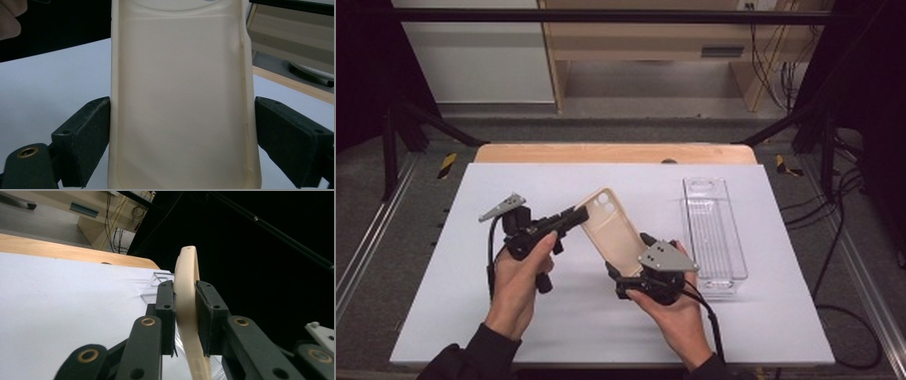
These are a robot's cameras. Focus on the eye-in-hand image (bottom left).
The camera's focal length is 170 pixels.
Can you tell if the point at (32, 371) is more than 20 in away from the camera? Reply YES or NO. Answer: NO.
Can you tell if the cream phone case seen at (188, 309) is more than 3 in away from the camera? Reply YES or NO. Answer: YES.
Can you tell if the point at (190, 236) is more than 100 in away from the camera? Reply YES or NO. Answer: NO.
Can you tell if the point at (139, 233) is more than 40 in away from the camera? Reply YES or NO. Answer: YES.
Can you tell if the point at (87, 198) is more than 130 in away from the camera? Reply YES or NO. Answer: NO.
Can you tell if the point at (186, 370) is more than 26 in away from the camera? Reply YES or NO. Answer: NO.
